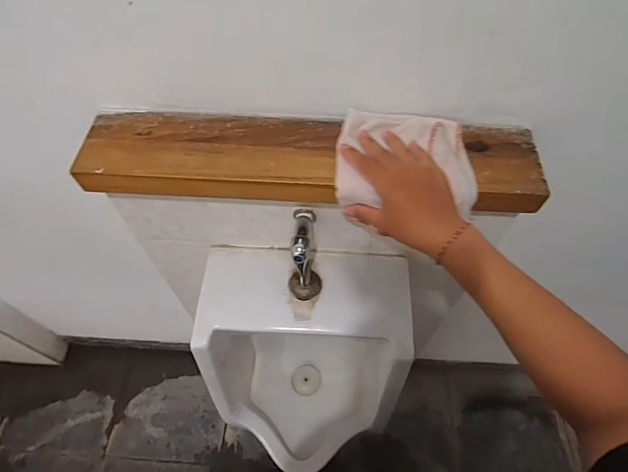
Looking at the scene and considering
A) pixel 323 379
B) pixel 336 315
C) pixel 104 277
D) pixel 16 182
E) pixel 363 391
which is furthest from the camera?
pixel 104 277

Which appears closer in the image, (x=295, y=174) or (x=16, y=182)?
(x=295, y=174)

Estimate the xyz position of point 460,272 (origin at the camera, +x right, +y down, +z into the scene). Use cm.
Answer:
(15.6, 3.9, 43.1)

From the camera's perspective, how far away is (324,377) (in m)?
1.028

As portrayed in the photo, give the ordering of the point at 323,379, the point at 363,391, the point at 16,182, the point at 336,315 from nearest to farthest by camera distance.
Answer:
the point at 336,315 < the point at 363,391 < the point at 323,379 < the point at 16,182

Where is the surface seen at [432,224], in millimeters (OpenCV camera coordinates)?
(129, -12, 440)

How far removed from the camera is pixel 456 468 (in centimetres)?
137.3

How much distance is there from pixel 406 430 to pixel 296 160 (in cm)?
123.2

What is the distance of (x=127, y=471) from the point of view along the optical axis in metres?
1.366

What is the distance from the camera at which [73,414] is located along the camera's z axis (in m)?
1.466

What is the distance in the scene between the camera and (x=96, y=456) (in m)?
1.377

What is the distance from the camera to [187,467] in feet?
4.506

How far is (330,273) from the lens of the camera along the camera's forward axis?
65.4 centimetres

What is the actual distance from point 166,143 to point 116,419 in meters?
1.319

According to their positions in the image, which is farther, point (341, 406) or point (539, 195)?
point (341, 406)

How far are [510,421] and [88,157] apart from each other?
150.0 centimetres

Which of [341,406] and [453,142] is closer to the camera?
[453,142]

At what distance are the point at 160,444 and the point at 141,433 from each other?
0.084 meters

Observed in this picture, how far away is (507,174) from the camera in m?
0.492

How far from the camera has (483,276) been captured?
42.8 cm

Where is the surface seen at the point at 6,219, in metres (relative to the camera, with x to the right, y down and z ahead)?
(-0.867, -0.046, 1.138)

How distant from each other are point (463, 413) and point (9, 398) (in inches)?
64.55

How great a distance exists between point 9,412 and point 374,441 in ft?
4.289
